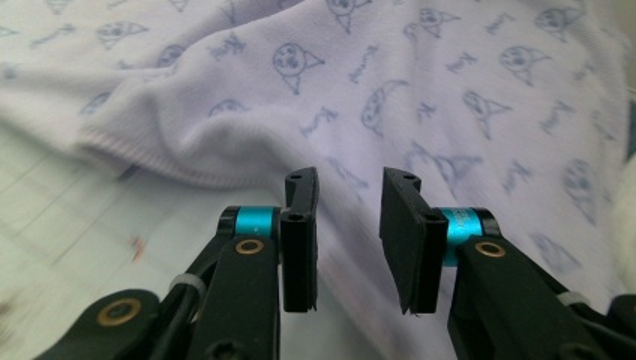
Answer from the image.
estimated depth of point (503, 51) (centimetres):
20.2
point (327, 180) camera depth (centimetres):
13.2
point (614, 342) distance from viewpoint (centimetres):
5.4
range to point (246, 63) (centimetres):
17.4
